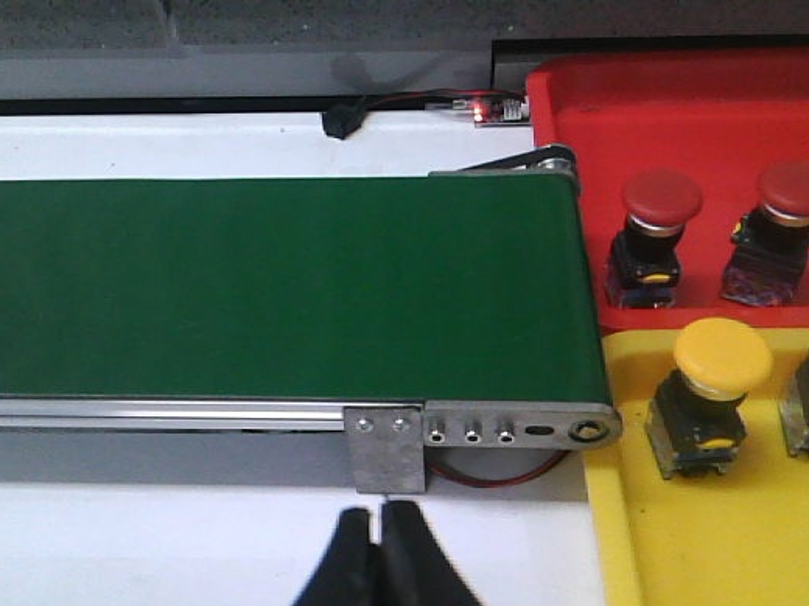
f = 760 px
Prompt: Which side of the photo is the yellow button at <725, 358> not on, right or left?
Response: left

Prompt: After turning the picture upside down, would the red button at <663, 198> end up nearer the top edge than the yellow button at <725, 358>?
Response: no

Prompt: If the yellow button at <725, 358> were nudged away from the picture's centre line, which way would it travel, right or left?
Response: right

